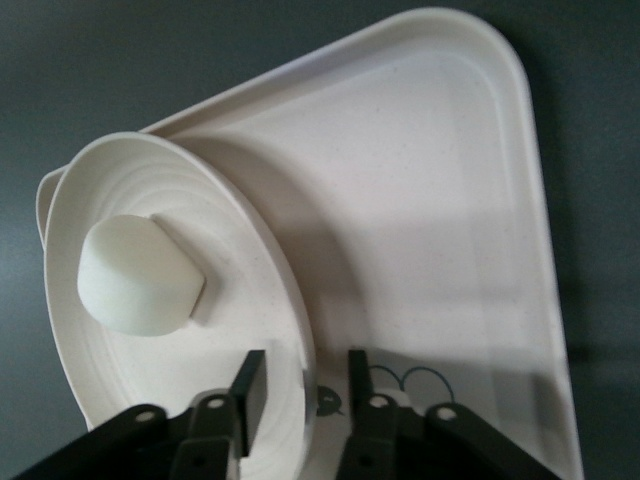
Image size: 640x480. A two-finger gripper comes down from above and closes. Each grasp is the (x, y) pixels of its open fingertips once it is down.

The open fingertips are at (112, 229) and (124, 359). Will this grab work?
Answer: No

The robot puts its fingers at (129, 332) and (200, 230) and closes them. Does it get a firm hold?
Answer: Yes

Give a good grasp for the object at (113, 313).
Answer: [[110, 214], [210, 334]]

